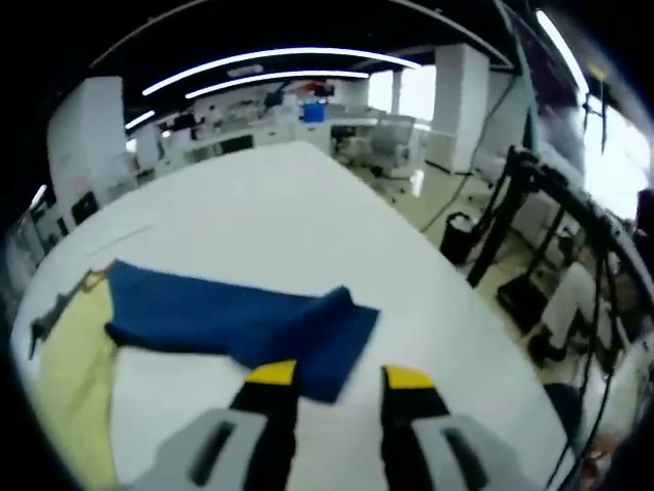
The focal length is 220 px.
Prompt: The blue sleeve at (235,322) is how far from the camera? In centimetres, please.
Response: Approx. 16.4 centimetres.

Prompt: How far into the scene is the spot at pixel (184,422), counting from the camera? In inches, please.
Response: Approx. 3.8 inches.

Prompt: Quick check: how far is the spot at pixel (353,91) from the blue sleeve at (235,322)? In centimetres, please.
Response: Approx. 724.0 centimetres.

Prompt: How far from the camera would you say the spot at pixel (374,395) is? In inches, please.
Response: Approx. 4.9 inches.

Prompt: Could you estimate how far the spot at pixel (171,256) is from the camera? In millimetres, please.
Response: Approx. 245 millimetres.

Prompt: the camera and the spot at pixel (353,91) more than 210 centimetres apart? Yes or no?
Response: Yes.

